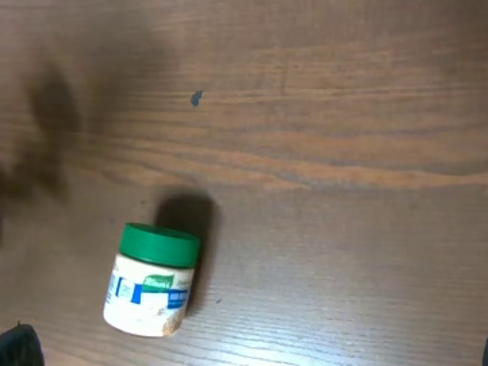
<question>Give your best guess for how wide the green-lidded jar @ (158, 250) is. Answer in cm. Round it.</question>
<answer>The green-lidded jar @ (158, 250): about 6 centimetres.</answer>
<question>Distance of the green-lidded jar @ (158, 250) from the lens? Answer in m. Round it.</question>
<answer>Looks like 0.35 metres.</answer>
